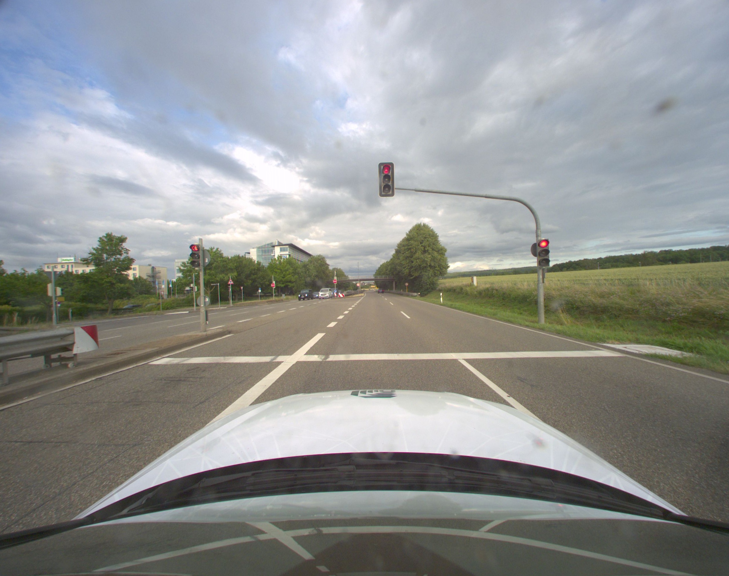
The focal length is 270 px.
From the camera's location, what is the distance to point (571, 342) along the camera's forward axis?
7251mm

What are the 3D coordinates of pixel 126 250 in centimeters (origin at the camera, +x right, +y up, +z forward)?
(-4101, 598, 4608)

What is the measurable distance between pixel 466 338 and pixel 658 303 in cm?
797

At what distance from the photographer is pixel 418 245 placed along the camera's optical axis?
48.9 m

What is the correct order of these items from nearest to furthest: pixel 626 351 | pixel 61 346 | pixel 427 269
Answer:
pixel 61 346, pixel 626 351, pixel 427 269

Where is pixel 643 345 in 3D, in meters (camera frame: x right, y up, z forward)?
(7.08, -1.50, 7.04)

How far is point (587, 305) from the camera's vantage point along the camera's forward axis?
12709mm

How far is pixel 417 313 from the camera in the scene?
16.4 metres

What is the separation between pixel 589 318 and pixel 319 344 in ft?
39.7

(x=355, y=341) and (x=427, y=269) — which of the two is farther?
(x=427, y=269)

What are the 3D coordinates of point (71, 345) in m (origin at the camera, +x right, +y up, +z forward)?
(-5.69, -1.12, 5.21)

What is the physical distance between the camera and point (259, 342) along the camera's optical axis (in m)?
8.09

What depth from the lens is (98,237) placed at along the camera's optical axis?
1710 inches

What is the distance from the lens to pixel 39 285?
136ft

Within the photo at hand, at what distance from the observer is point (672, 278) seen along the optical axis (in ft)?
52.4

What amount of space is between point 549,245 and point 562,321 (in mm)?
3224

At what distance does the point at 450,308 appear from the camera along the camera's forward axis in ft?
64.1

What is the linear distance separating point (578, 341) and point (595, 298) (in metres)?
7.48

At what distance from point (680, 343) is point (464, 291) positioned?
24.9 metres

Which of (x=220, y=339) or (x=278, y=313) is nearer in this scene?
(x=220, y=339)

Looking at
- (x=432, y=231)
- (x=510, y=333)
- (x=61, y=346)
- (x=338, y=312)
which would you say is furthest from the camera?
(x=432, y=231)

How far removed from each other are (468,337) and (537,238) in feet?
20.6

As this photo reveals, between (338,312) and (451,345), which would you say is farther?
(338,312)
